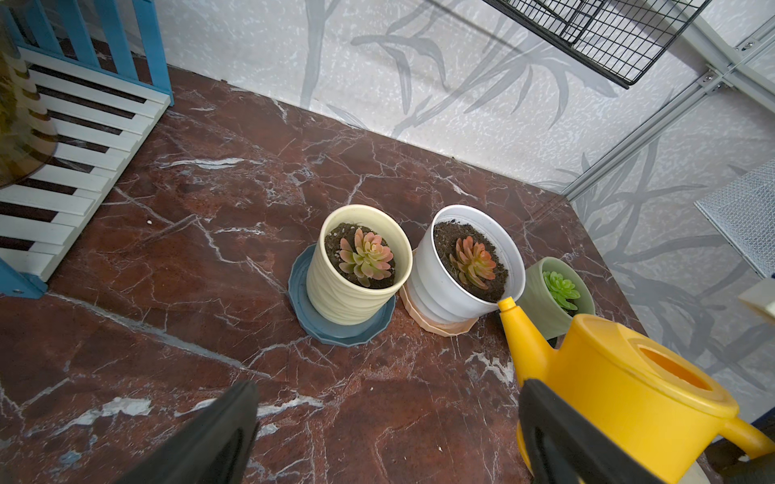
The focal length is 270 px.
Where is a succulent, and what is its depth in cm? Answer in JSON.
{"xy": [474, 263], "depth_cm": 32.9}
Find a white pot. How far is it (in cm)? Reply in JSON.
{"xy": [345, 303], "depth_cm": 27.3}
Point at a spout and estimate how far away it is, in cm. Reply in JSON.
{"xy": [531, 350], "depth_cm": 24.8}
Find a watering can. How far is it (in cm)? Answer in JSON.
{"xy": [641, 394], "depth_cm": 17.3}
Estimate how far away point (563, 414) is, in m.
0.076
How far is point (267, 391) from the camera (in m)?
0.267
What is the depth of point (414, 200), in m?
0.517
